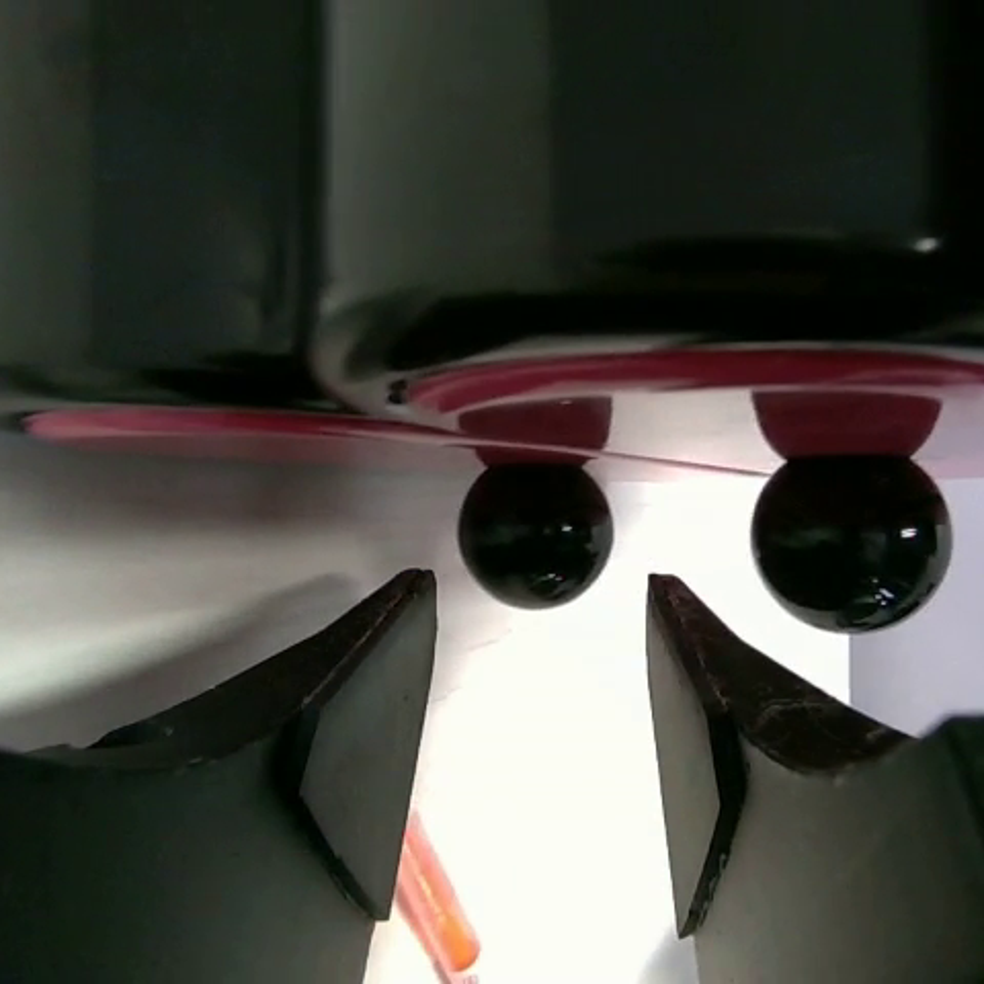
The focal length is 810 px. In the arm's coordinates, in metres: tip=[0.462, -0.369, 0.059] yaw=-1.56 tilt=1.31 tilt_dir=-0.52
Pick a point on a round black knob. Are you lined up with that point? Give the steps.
Round black knob: at (849, 531)
Spot straight below the gripper: (537, 590)
Error right in the image ~ -0.008 m (measured in the arm's xy plane; from this camera angle, the point appears right of the landing spot)
Error up in the image ~ 0.009 m
Image right, in the arm's axes = (cos(yaw), sin(yaw)) = (cos(-1.56), sin(-1.56)) = (0.011, -1.000)
Image up, in the arm's axes = (-sin(yaw), cos(yaw)) = (1.000, 0.011)
Move = error right * image right + error up * image up = -0.008 * (0.011, -1.000) + 0.009 * (1.000, 0.011) = (0.009, 0.008) m
Target = tip + move = (0.462, -0.369) + (0.009, 0.008) = (0.471, -0.361) m
Length of the move = sqrt(0.009**2 + 0.008**2) = 0.012 m
Lined up (within 0.02 m)? 0.012 < 0.02, so yes
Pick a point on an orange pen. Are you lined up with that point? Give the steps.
Orange pen: at (425, 892)
Spot straight below the gripper: (537, 590)
Error right in the image ~ 0.019 m (measured in the arm's xy plane; from this camera angle, the point appears left of the landing spot)
Error up in the image ~ -0.068 m
Image right, in the arm's axes = (cos(yaw), sin(yaw)) = (cos(-1.56), sin(-1.56)) = (0.011, -1.000)
Image up, in the arm's axes = (-sin(yaw), cos(yaw)) = (1.000, 0.011)
Move = error right * image right + error up * image up = 0.019 * (0.011, -1.000) + (-0.068) * (1.000, 0.011) = (-0.068, -0.020) m
Target = tip + move = (0.462, -0.369) + (-0.068, -0.020) = (0.394, -0.389) m
Length of the move = sqrt((-0.068)**2 + (-0.020)**2) = 0.071 m
Lined up (within 0.02 m)? 0.071 >= 0.02, so no
